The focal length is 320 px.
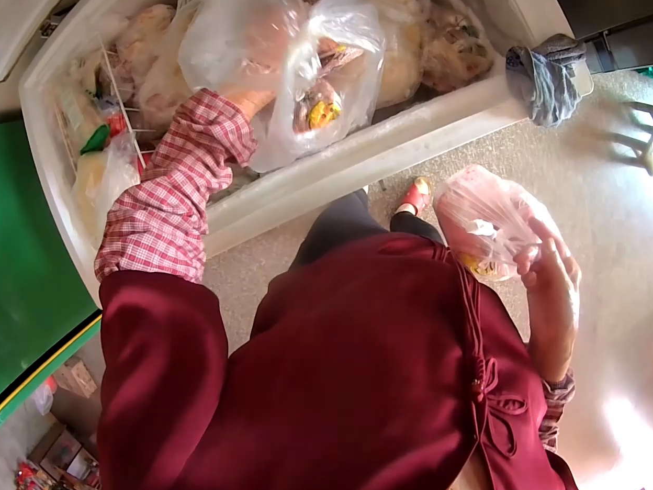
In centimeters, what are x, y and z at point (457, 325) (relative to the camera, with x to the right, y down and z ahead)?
(11.1, 7.0, 25.4)

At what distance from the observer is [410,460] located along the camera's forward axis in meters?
0.15

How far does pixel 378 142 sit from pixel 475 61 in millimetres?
294

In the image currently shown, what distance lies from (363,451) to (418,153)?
0.39 metres

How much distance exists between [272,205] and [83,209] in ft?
1.63

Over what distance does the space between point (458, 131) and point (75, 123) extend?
0.71 m

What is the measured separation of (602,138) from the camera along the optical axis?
939 mm

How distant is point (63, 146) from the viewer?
0.53 m

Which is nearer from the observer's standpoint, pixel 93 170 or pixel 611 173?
pixel 93 170

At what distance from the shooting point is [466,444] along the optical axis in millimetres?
158

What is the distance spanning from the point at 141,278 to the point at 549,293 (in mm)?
398

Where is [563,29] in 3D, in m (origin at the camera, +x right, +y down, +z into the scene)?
(0.364, -0.330, 0.314)

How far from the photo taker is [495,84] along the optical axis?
39.7 cm

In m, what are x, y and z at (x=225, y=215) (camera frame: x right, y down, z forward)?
(-0.164, -0.046, 0.504)

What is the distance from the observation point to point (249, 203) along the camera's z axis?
1.608ft

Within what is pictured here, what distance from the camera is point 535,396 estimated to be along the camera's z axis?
8.40 inches

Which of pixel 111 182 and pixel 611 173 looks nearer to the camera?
pixel 111 182

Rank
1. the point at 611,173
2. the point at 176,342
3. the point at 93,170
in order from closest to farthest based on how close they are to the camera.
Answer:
the point at 176,342 < the point at 93,170 < the point at 611,173

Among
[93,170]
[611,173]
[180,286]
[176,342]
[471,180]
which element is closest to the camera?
[176,342]

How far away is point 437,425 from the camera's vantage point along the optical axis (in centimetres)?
17.0

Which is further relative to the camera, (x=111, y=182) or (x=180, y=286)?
(x=111, y=182)

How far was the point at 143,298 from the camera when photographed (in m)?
0.24

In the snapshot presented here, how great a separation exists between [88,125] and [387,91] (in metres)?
0.57
